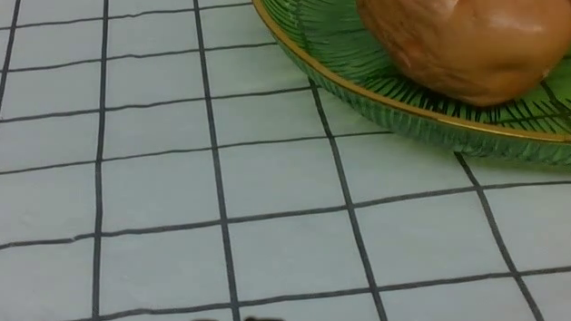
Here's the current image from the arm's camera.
By what amount is the surface at [311, 116] deeper than the surface at [352, 265], in m? Just the number.

0.065

Need depth of the surface at [562, 20] from the camera. I need it in m. Just the number.

0.320

What is the distance between the camera and the surface at [369, 316], in m? Just the number.

0.277

What's the 3D distance the surface at [369, 316] to the surface at [352, 265], in m? Just the number.

0.023

Estimate depth: the surface at [222, 291]. I need it in m. Just the number.

0.284

